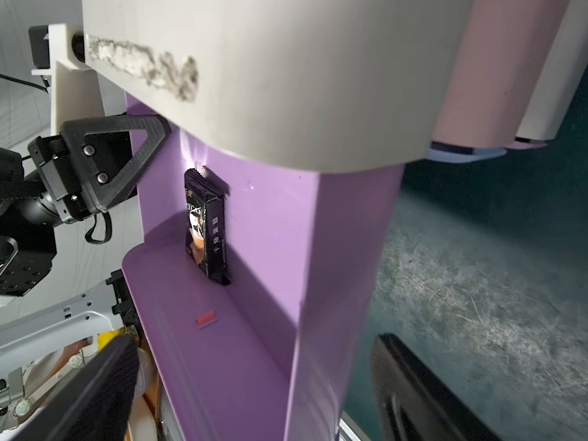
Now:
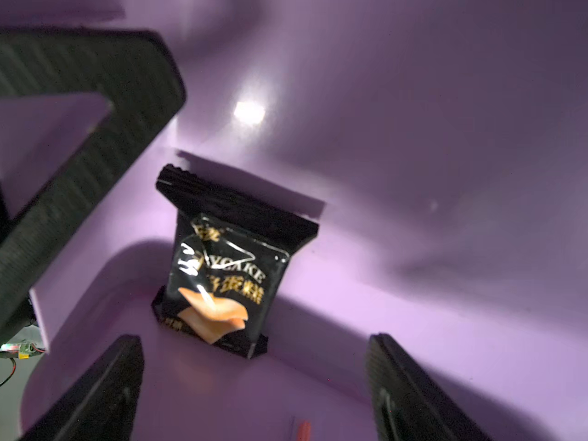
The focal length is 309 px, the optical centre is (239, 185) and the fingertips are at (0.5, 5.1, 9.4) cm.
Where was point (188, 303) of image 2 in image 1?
[191, 237]
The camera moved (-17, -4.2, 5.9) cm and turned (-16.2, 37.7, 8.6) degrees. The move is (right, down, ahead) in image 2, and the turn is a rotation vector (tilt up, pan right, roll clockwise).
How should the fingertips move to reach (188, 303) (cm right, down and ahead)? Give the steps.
Same point in image 1: (191, 237)
Lens distortion: small
Corrected for the turn = (191, 237) rotated by (16.2, -37.7, -8.6) degrees = (-78, 178)
Parallax in x = -78 - 188 = -266 px
Pixels from centre = -78 - 239 = -317 px
Depth = (focal length * move right - pixels from centre * move ahead) / parallax = (309 * (-17) - (-317) * 5.9) / (-266) = (-5253 - (-1870.3)) / (-266) = -3382.7 / (-266) = 12.7 cm
Right of the camera ~ -2.1 cm
Down from the camera ~ 4.5 cm
From the fingertips = (right, down, depth) - fingertips = (-2.1, 4.5, 12.7) - (0.5, 5.1, 9.4) = (-2.6, -0.6, 3.3) cm
Would the fingertips close on that exact spot? no
